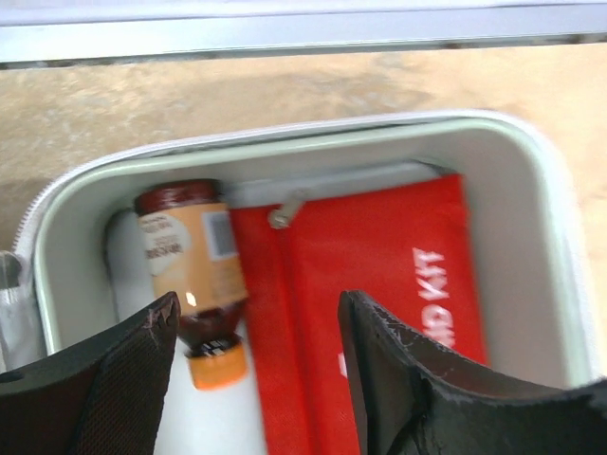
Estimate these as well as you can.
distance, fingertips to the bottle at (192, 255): 5.4 cm
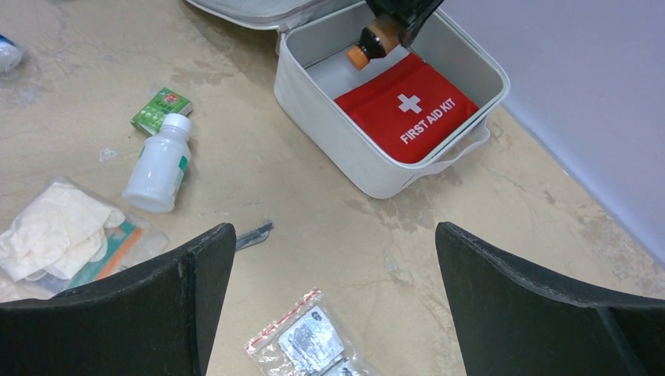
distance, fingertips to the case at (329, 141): 26.1 cm
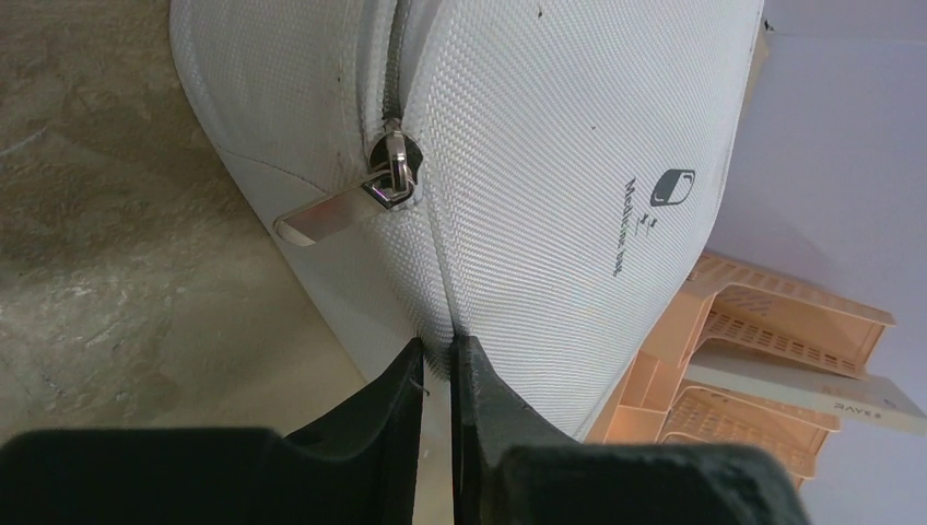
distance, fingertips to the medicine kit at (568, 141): 7.5 cm
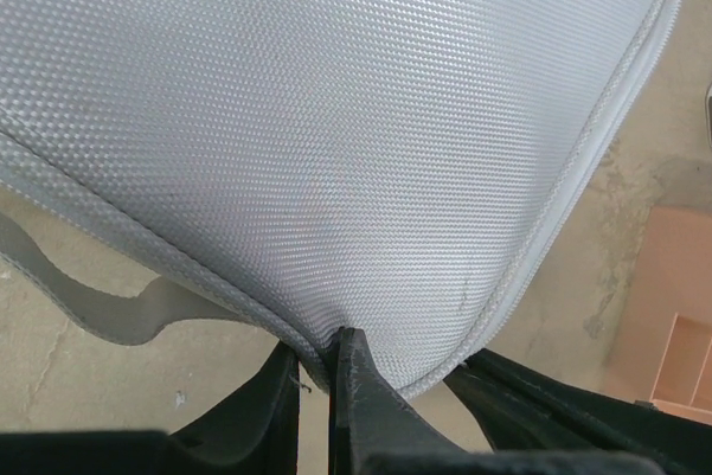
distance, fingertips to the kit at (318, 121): 6.3 cm
